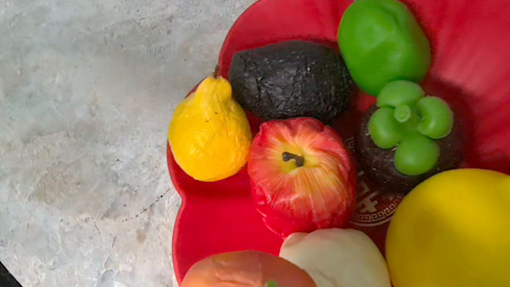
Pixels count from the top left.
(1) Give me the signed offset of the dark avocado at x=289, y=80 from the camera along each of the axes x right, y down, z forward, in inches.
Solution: 0.6, -1.8, 9.6
